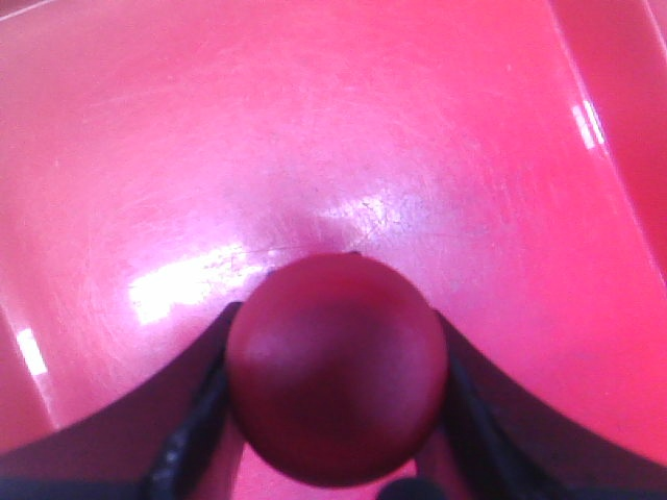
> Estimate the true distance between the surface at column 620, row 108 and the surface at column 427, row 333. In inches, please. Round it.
approx. 5 inches
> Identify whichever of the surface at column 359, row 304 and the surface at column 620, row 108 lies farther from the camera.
the surface at column 620, row 108
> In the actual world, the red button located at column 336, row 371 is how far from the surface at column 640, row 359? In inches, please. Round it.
approx. 6 inches
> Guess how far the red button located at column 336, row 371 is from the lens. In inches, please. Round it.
approx. 4 inches
